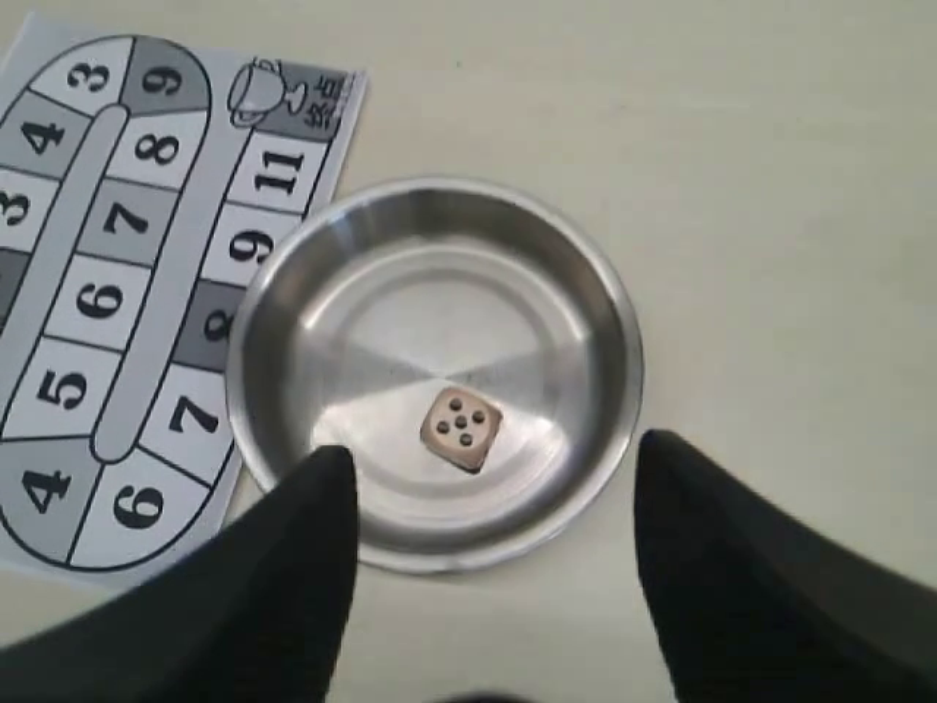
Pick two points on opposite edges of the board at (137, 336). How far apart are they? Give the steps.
True size ≈ 29.1 cm
Opposite edges: (95, 581), (188, 49)
Size in the image = sqrt((188 - 95)^2 + (581 - 49)^2) = 540 px
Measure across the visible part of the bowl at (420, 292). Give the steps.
True size ≈ 17.7 cm
Opposite edges: (275, 251), (600, 489)
Size in the image = sqrt((600 - 275)^2 + (489 - 251)^2) = 403 px
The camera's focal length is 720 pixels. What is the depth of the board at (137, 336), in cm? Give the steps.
Depth = focal length * true size / size in the image = 720 * 29.1 / 540 = 38.8 cm
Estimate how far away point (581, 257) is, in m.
0.328
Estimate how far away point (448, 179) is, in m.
0.340
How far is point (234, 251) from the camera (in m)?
0.379
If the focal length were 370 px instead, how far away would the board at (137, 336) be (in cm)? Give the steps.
Depth = focal length * true size / size in the image = 370 * 29.1 / 540 = 19.9 cm
